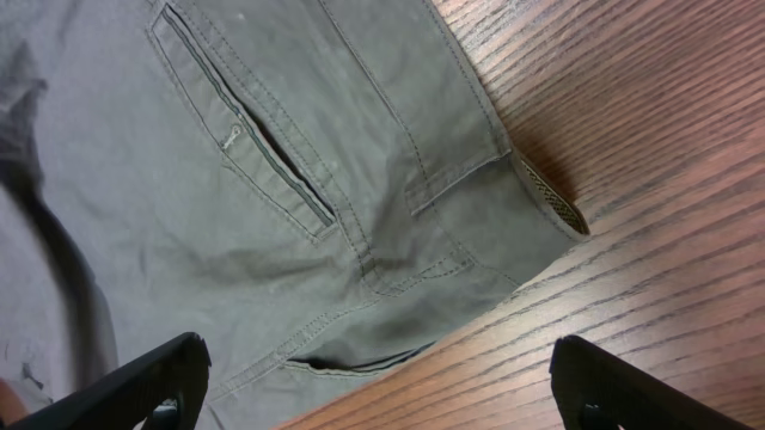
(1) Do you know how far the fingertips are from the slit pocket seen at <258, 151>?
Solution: Roughly 14.5 centimeters
